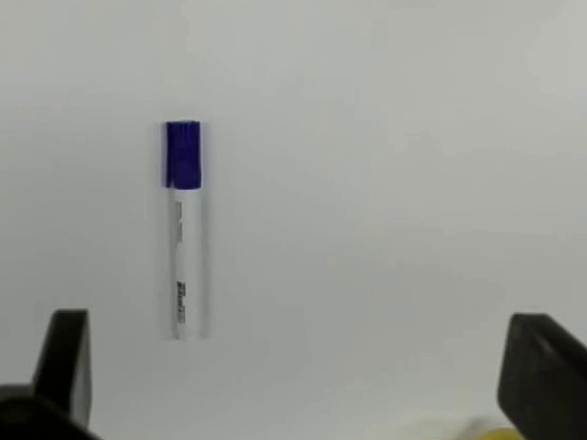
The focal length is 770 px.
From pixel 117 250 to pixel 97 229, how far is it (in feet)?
0.057

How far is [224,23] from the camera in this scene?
427mm

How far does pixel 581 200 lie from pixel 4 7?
365 mm

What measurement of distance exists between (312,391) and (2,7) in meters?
0.296

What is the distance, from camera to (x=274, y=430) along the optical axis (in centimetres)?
49.7

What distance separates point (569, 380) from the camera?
14.4 centimetres

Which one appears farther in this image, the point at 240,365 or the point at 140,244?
the point at 240,365

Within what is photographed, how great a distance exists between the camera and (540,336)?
15.4 cm

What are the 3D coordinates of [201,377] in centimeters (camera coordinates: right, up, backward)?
(-5.7, -9.8, -47.3)

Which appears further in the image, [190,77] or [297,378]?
[297,378]

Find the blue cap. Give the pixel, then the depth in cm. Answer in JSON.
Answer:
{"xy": [183, 154], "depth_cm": 42.8}

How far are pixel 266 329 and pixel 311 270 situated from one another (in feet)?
0.150

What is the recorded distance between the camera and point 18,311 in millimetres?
428

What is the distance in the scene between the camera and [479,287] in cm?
51.4

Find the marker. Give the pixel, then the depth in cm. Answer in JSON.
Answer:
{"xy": [186, 228], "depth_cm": 43.8}

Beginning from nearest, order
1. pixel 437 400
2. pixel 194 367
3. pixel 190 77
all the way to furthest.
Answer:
1. pixel 190 77
2. pixel 194 367
3. pixel 437 400

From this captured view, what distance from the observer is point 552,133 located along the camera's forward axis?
50.3cm

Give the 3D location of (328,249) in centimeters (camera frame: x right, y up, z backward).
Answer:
(2.0, -1.8, -47.9)

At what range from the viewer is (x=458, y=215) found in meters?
0.498
